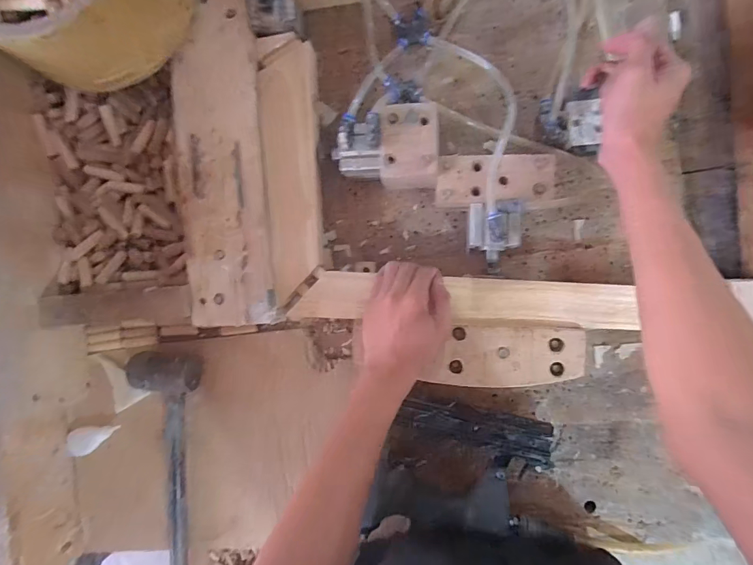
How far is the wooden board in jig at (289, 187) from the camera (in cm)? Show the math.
Opposite edges: (276, 36), (286, 301)
Physical span ≈ 30.7 cm
Span in the image = √((286 − 276)² + (301 − 36)²) = 265 px
Focal length ≈ 410 px
Depth = focal length × physical span / span in the image = 410 × 30.7 / 265 = 47.5 cm
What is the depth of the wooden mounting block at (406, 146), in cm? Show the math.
Opposite edges: (409, 103), (409, 189)
Physical span ≈ 9.2 cm
Span in the image = 189 − 103 = 86 px
Depth = focal length × physical span / span in the image = 410 × 9.2 / 86 = 43.9 cm
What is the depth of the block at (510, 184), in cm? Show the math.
Opposite edges: (436, 182), (555, 181)
Physical span ≈ 12.6 cm
Span in the image = √((555 − 436)² + (182 − 181)²) = 119 px
Depth = focal length × physical span / span in the image = 410 × 12.6 / 119 = 43.4 cm
